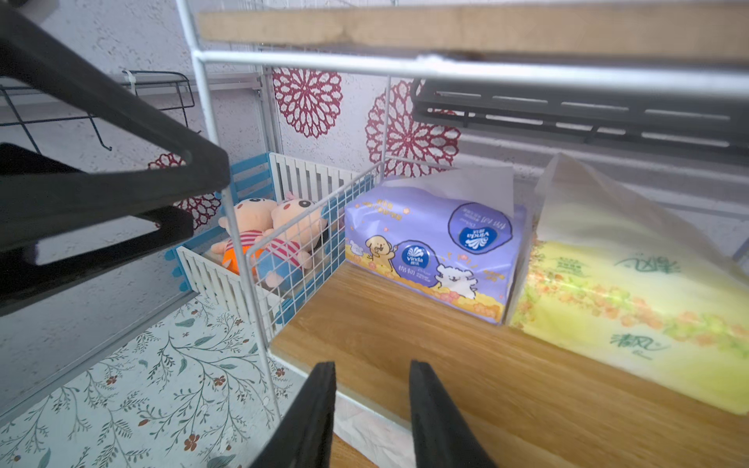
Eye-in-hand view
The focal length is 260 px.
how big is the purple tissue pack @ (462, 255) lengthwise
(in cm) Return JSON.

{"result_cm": 13.4}

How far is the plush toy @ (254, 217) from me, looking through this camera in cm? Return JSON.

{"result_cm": 53.3}

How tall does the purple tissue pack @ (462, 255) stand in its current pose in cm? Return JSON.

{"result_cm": 6.4}

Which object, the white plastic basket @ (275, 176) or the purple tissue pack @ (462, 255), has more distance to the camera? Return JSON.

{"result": "white plastic basket"}

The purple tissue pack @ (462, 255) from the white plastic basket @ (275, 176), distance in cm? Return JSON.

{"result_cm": 59.5}

